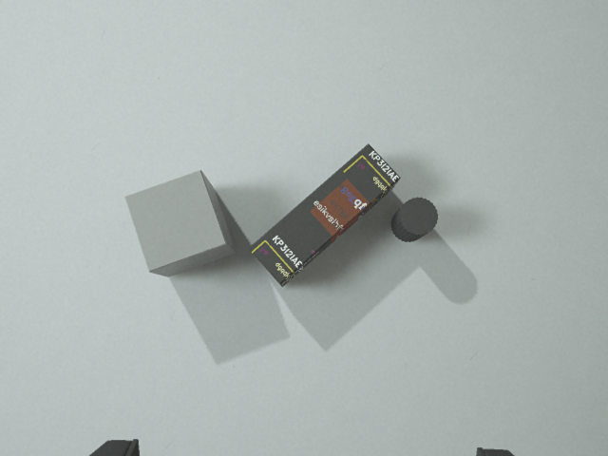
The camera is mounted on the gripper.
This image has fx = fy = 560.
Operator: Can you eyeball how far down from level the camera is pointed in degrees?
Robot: 81
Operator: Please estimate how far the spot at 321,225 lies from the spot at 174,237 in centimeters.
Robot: 7
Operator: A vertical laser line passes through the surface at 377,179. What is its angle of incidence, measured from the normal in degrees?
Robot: 0
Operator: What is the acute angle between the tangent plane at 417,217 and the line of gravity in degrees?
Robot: 90
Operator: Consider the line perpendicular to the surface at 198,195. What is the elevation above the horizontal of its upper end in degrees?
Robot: 90
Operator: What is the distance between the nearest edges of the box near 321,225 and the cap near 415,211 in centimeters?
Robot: 1
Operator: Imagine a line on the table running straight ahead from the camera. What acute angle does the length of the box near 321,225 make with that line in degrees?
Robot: 48
